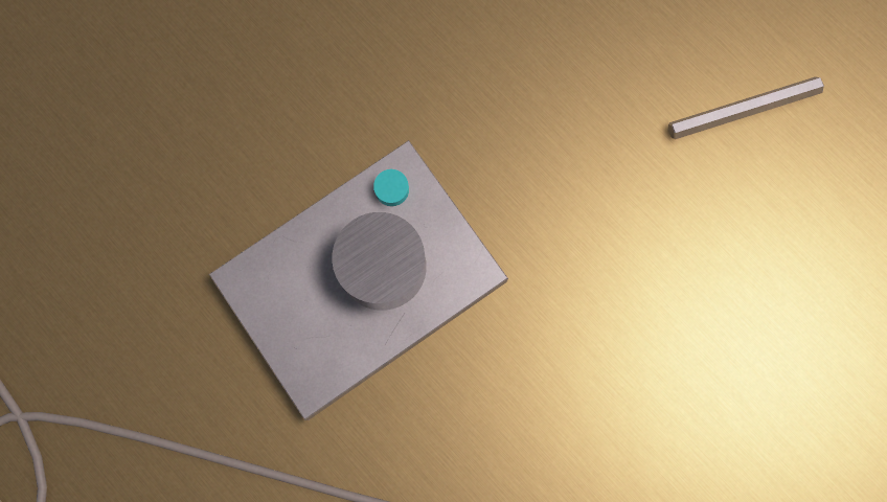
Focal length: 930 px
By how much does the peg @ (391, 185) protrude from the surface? 0.7 cm.
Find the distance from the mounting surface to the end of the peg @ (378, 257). 2.4 cm.
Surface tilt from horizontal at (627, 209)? 0°.
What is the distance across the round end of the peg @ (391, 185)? 1.6 cm.
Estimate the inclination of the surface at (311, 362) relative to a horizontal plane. 0°.
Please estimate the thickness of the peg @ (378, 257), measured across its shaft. 3.9 cm.
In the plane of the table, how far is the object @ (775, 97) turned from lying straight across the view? 18°.
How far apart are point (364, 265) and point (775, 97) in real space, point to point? 20.7 cm.
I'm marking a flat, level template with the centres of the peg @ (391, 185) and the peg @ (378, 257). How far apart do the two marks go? 3.6 cm.
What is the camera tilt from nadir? 11°.
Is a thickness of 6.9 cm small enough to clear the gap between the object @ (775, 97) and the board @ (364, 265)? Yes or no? Yes.
